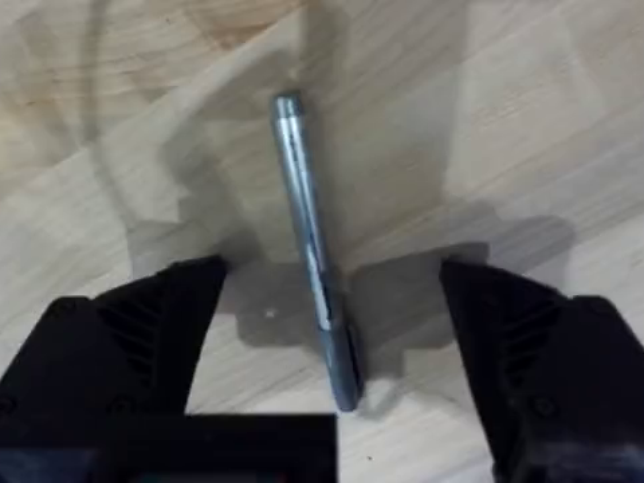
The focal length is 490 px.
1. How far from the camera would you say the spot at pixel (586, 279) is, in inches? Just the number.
8.2
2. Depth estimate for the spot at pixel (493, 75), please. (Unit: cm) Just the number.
17.6
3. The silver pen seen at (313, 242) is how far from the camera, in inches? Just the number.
7.5
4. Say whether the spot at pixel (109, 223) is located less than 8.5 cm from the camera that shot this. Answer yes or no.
No.
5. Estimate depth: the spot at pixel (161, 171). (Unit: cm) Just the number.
18.9
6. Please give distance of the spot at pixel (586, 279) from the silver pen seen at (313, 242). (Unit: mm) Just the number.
119
